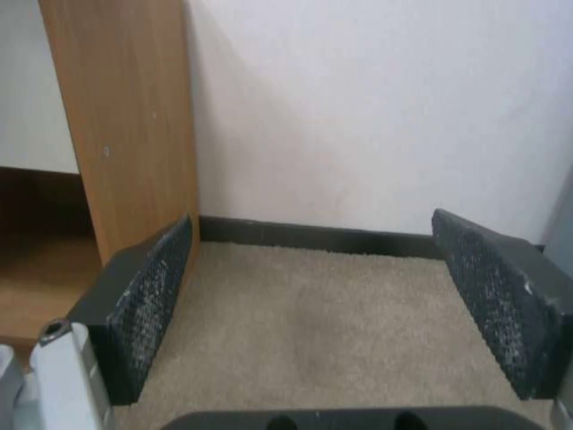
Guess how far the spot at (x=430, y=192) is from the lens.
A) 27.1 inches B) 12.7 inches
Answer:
A)
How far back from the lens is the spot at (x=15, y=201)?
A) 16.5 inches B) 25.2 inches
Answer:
B)
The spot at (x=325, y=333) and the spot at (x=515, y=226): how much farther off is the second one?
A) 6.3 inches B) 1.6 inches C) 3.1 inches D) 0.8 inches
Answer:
A)
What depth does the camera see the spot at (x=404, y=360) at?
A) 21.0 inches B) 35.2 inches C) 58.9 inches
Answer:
A)
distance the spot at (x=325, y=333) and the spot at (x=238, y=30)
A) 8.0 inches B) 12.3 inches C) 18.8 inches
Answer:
C)
